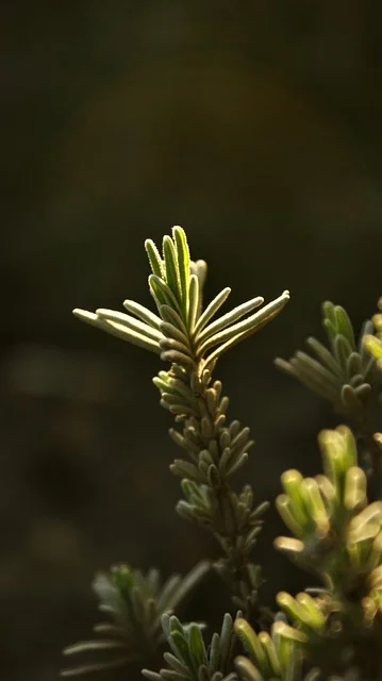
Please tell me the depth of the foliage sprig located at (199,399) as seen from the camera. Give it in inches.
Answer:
8.3
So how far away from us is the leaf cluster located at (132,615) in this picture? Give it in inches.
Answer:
10.1
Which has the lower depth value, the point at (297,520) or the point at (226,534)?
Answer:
point at (297,520)
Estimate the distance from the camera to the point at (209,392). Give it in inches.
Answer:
8.2
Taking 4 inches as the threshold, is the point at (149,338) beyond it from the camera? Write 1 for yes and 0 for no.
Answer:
1
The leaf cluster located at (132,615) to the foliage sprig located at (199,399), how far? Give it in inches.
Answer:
2.6
